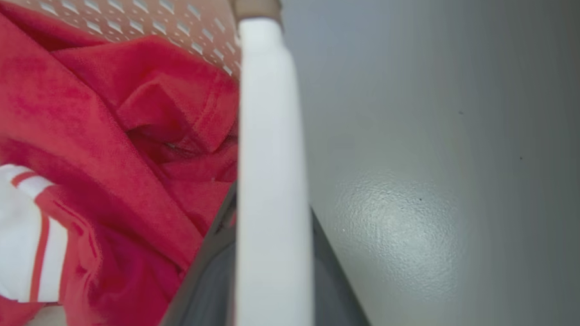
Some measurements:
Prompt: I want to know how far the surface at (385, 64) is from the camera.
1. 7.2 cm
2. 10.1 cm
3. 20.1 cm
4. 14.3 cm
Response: 3

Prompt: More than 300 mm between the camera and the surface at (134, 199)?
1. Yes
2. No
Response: 2

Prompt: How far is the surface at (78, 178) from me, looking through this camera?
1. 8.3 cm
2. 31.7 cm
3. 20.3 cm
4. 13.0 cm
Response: 4

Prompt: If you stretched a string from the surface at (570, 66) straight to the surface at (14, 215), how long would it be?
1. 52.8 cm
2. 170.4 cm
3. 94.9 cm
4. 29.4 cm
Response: 4

